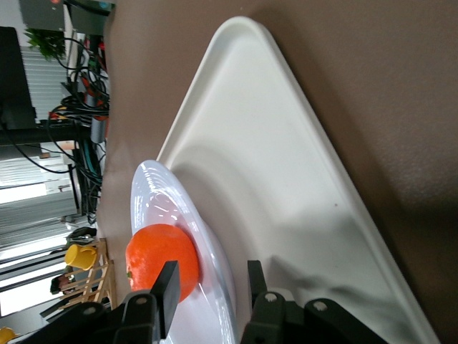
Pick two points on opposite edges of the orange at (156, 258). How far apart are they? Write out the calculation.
Physical span ≈ 6.1 cm
Endpoints: (126, 251), (200, 269)
Apparent span = √((200 - 126)² + (269 - 251)²) = 76 px
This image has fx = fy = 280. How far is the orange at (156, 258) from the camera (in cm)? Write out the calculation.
Depth = focal length × physical span / apparent span = 280 × 6.1 / 76 = 22.5 cm
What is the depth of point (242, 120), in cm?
17.2
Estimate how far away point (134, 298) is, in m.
0.116
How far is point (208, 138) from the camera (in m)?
0.212
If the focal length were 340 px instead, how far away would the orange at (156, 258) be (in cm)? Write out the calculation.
Depth = focal length × physical span / apparent span = 340 × 6.1 / 76 = 27.3 cm
